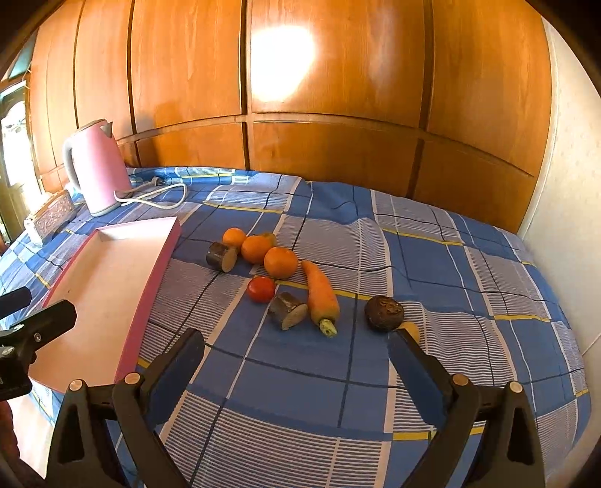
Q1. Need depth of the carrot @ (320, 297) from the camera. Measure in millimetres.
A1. around 227 millimetres

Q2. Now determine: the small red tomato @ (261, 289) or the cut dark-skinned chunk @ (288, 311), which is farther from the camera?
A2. the small red tomato

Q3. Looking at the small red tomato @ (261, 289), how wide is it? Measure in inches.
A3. around 1.2 inches

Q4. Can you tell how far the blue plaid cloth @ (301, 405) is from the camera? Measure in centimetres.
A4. around 16.2 centimetres

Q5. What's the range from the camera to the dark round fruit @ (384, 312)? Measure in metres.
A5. around 0.217 metres

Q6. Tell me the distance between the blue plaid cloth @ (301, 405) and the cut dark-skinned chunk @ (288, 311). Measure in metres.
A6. around 0.087 metres

